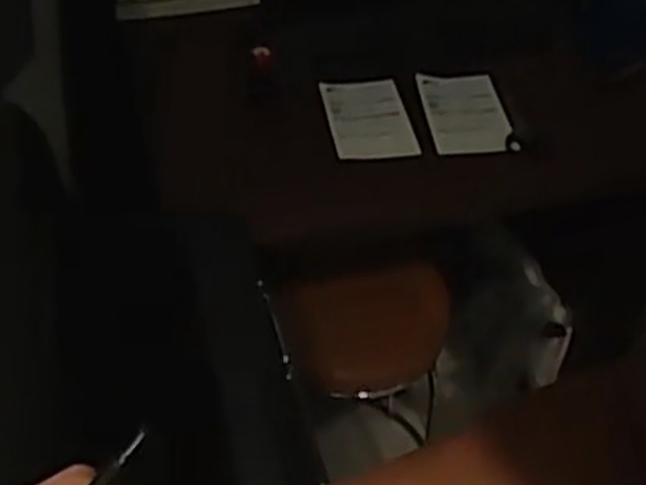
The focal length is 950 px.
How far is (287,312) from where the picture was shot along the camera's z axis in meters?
1.235

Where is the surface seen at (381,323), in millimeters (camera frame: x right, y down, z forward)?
(80, 110, 1313)

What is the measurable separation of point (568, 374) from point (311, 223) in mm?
746

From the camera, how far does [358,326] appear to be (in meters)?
1.290

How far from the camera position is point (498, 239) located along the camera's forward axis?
1.671 metres

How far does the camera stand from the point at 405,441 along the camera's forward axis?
1872mm

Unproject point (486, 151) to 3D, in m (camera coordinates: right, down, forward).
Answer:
(0.208, -0.116, 1.213)

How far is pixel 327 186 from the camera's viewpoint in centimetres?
115.5

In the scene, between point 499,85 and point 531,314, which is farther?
point 531,314

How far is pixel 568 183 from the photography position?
1.259 m

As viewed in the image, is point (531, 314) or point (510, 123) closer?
point (510, 123)

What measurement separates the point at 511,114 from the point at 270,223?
0.388 m

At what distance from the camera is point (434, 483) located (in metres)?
0.485

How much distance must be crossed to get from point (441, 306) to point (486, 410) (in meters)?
0.352

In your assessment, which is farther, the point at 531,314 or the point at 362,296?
the point at 531,314

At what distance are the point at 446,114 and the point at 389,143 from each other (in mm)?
104

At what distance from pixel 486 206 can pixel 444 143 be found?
97mm

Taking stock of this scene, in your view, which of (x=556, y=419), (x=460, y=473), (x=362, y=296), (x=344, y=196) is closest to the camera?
(x=460, y=473)

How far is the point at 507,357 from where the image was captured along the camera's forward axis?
168.2 cm

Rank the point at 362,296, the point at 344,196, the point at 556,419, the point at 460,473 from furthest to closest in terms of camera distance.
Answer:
the point at 556,419 > the point at 362,296 > the point at 344,196 > the point at 460,473

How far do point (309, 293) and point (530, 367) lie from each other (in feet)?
1.926

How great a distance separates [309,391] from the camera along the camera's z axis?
128.0 cm

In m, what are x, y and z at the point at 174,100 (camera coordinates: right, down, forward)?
(-0.251, -0.240, 1.569)
